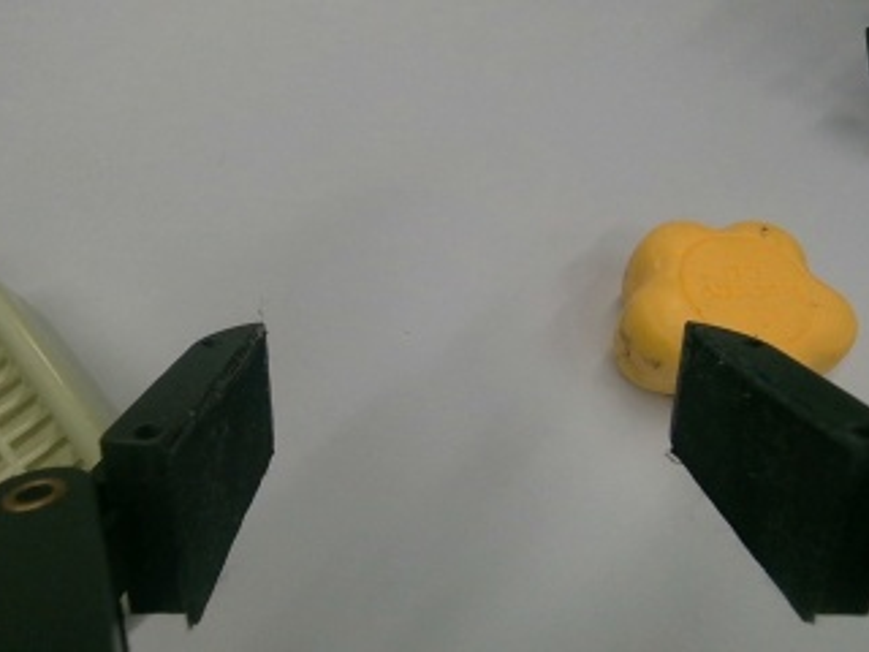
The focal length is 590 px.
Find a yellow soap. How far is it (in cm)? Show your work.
Pixel: (723, 278)
Edge pixels: (623, 314), (827, 285)
Apparent span = sqrt((827 - 623)**2 + (314 - 285)**2) = 206 px
Real span ~ 5.8 cm
Depth = focal length * real span / apparent span = 590 * 5.8 / 206 = 16.6 cm
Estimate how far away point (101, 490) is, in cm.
6.7
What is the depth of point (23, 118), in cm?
25.8
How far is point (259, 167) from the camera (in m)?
0.240
